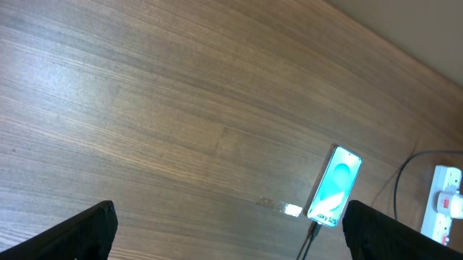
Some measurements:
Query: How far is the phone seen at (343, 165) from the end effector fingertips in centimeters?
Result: Roughly 40.9 centimeters.
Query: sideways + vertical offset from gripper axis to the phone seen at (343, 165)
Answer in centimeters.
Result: Right: 21.1 centimeters / down: 18.3 centimeters.
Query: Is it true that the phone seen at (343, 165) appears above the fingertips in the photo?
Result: Yes.
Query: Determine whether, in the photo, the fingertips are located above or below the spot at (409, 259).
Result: Above.
